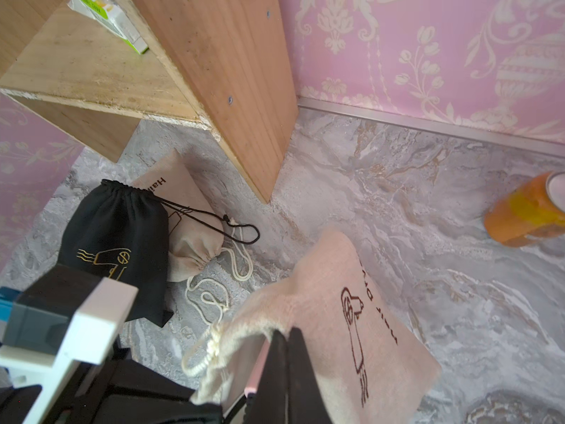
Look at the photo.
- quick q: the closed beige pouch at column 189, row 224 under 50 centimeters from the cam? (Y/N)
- Y
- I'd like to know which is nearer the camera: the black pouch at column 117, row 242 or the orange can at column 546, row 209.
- the orange can
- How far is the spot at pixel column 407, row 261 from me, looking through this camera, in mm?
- roughly 363 millimeters
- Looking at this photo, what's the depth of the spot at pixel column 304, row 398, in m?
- roughly 0.063 meters
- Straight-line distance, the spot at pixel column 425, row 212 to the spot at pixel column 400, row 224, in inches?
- roughly 1.7 inches
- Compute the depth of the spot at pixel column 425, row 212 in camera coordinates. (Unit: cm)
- roughly 38.2 centimeters
